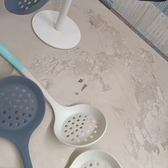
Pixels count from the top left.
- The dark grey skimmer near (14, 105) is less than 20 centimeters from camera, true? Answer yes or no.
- no
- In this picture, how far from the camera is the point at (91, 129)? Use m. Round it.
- roughly 0.35 meters
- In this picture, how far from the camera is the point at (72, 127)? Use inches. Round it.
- roughly 14 inches
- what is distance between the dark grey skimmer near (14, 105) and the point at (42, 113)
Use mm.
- roughly 51 millimeters
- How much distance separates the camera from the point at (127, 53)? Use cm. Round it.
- roughly 58 centimeters
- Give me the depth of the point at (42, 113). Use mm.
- roughly 331 millimeters
